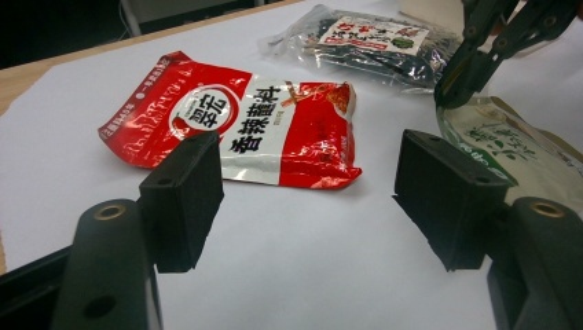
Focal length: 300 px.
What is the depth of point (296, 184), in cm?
23.5
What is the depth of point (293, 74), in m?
0.357
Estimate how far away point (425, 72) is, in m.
0.321
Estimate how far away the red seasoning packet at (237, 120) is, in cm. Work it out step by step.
True size ~ 21.4 cm
Edges: (123, 104), (352, 137)
Size in pixels = sqrt((352 - 123)**2 + (137 - 104)**2) = 231 px
Distance from the camera = focal length * true size / size in pixels = 300 * 21.4 / 231 = 27.8 cm
